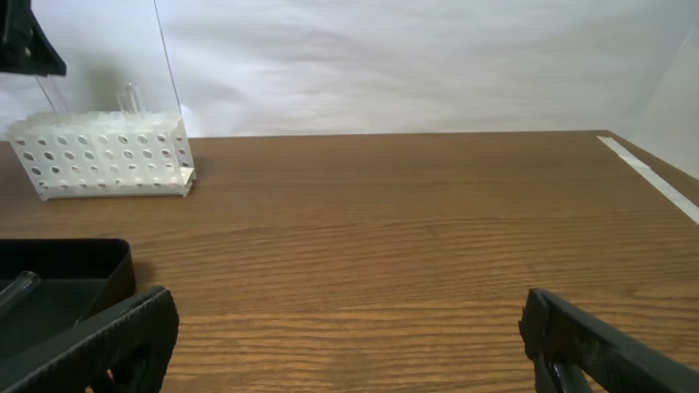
How far is the rack located at (104,153) in front of your fingers, counting only the gripper's forward direction? Answer in a sentence. Answer: In the gripper's forward direction, the gap from the tips to the rack located at (104,153) measures 0.32m.
How far left or right should I steer the arm to line up with the rack located at (104,153)? Answer in a sentence. Answer: The sideways correction needed to align the end effector with the rack located at (104,153) is 0.30m left.
How much further along its pointing direction must the tool tip go to reach the level of the tray located at (60,272)? Answer in a sentence. Answer: To be level with the tray located at (60,272), the gripper must still advance 0.18m.
Does the tray located at (60,272) lie on the left-hand or right-hand side of the gripper? Answer in a sentence. Answer: The side of the gripper that the tray located at (60,272) is on is the left.
